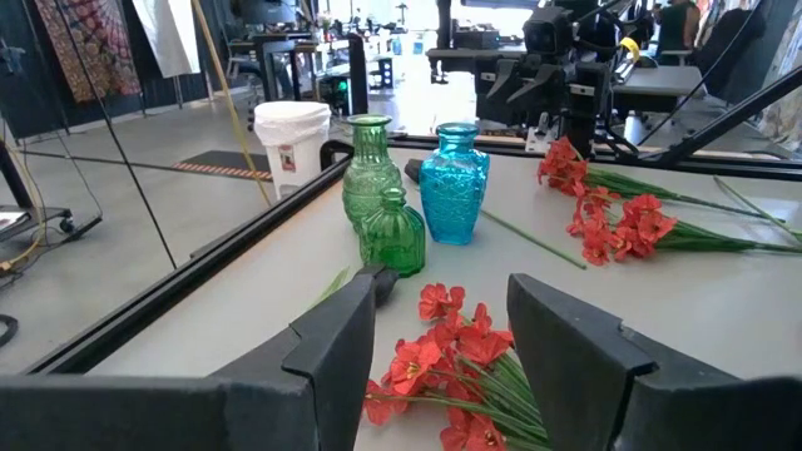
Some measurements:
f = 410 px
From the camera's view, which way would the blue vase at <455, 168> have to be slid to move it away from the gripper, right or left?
Right
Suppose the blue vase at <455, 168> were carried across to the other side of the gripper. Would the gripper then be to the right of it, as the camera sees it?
Yes
